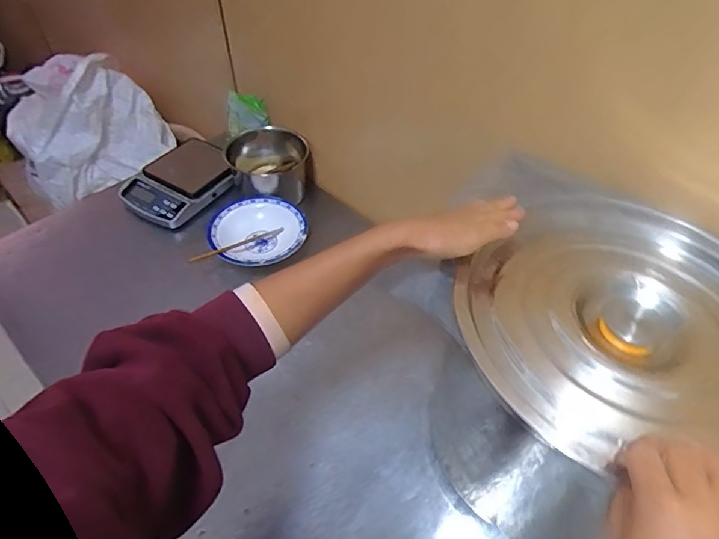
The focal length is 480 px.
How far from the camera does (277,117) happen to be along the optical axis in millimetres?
1339

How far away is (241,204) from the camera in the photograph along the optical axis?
2.864 ft

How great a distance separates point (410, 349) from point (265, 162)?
0.52 m

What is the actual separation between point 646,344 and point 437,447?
0.32 meters

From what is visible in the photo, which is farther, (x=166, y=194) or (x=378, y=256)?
(x=166, y=194)

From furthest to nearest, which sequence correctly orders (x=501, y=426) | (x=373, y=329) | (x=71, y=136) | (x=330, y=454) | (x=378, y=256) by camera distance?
1. (x=71, y=136)
2. (x=373, y=329)
3. (x=330, y=454)
4. (x=501, y=426)
5. (x=378, y=256)

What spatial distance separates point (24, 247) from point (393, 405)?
723mm

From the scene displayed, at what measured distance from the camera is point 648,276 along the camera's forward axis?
456 mm

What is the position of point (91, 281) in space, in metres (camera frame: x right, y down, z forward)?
(-0.501, 0.022, 0.891)

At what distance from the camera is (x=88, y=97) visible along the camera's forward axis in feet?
3.63

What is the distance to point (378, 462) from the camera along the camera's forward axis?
634mm

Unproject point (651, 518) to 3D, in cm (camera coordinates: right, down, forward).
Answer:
(16.5, 14.1, 26.9)

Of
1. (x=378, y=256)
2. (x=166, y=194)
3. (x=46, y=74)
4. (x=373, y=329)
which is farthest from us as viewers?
(x=46, y=74)

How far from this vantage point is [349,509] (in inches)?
23.43

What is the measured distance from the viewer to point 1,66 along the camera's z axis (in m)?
1.75

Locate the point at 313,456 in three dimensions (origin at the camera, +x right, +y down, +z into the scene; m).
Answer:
(-0.061, 0.249, 0.635)

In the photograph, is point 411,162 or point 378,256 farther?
point 411,162

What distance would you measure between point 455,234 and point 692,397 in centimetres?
23.2

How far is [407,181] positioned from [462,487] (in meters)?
0.57

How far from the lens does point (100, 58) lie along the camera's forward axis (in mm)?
1106

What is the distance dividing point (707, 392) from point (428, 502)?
0.35m

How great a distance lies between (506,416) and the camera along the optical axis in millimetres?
540

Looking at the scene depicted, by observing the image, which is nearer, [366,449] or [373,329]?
[366,449]
